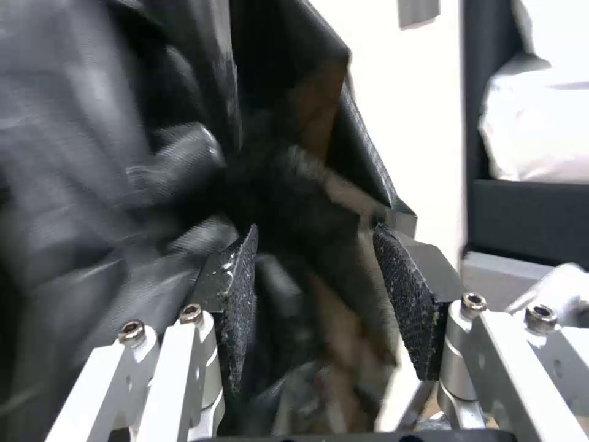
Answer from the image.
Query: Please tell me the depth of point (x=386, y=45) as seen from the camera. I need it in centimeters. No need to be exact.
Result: 52
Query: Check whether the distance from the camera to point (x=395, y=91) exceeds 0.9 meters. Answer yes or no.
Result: no
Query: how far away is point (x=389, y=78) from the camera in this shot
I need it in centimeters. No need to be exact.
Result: 53
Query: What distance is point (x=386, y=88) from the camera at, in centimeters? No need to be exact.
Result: 53
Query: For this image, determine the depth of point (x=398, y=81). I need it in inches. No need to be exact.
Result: 22
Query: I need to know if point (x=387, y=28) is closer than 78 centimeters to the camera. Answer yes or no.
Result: yes
